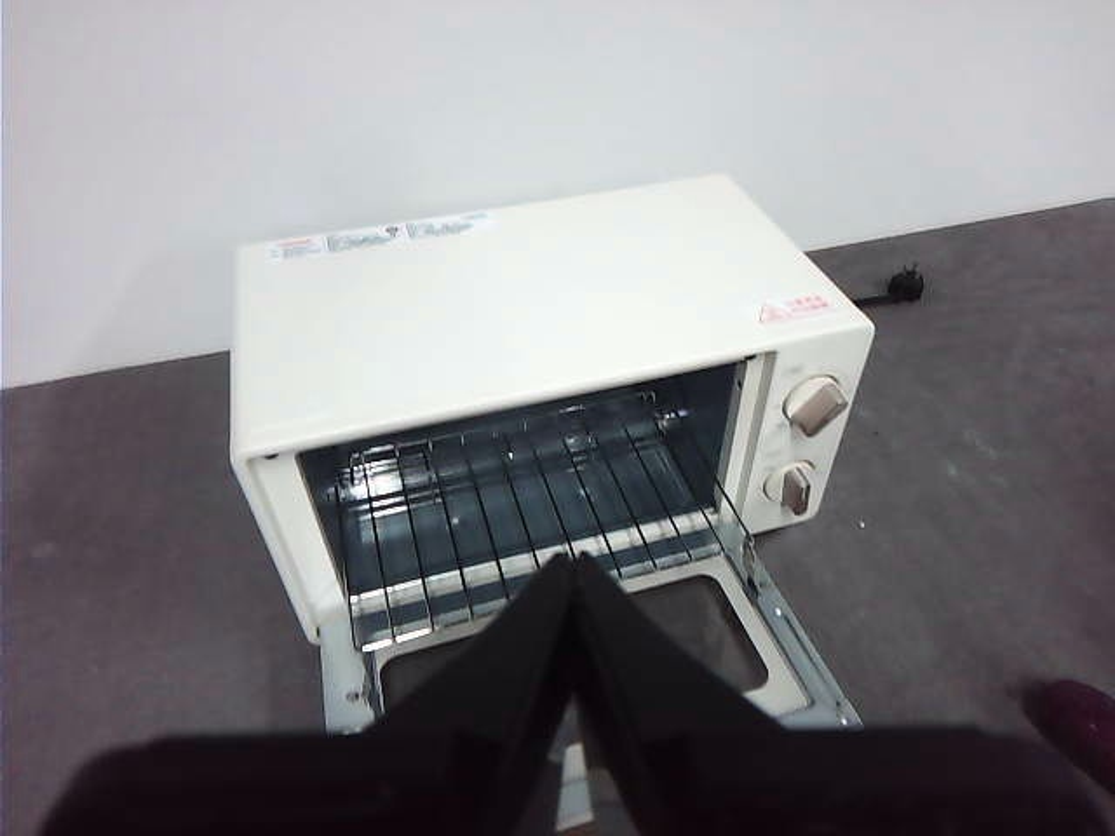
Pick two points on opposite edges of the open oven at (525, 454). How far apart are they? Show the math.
Actual span ≈ 36.8 cm
Edge pixels: (230, 457), (837, 451)
Span in the image = √((837 − 230)² + (457 − 451)²) = 607 px
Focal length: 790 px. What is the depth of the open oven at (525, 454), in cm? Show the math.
Depth = focal length × actual span / span in the image = 790 × 36.8 / 607 = 47.9 cm
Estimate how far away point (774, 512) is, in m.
0.56
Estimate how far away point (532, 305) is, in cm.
47.0
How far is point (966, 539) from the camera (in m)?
0.60
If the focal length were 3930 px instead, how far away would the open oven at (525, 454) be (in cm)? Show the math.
Depth = focal length × actual span / span in the image = 3930 × 36.8 / 607 = 238.3 cm
